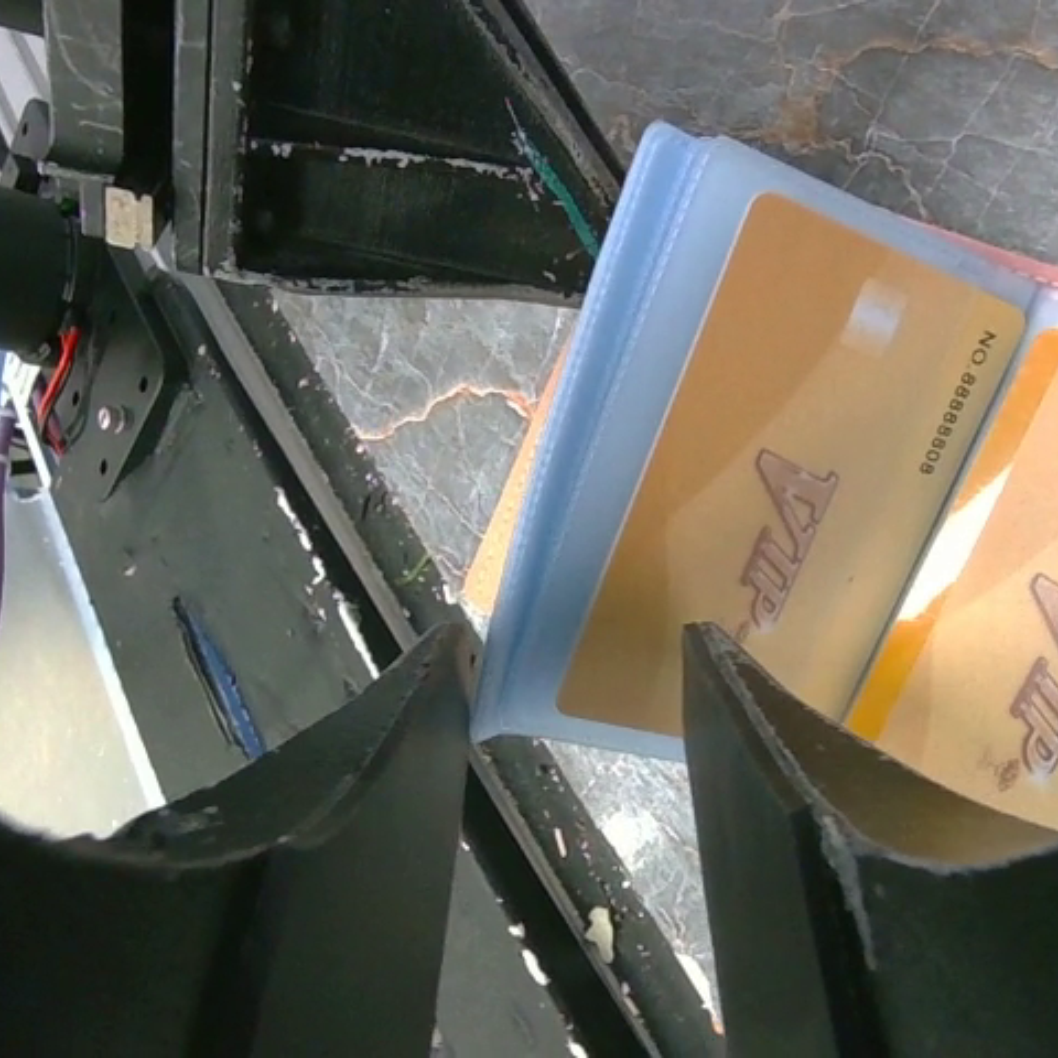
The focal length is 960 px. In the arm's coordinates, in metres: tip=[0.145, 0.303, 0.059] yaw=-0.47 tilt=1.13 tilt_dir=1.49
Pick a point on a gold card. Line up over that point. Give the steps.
Gold card: at (851, 347)
Going straight down, the gripper lands at: (576, 641)
Gap right in the picture: about 0.041 m
Gap up in the picture: about 0.042 m
Picture right, in the arm's axes = (cos(yaw), sin(yaw)) = (cos(-0.47), sin(-0.47)) = (0.892, -0.453)
Picture up, in the arm's axes = (-sin(yaw), cos(yaw)) = (0.453, 0.892)
Move = gap right * picture right + gap up * picture up = 0.041 * (0.892, -0.453) + 0.042 * (0.453, 0.892) = (0.056, 0.019) m
Target = tip + move = (0.145, 0.303) + (0.056, 0.019) = (0.201, 0.322) m
Length of the move = sqrt(0.056^2 + 0.019^2) = 0.059 m
Lined up before moving (within 0.02 m)? 0.059 >= 0.02, so no
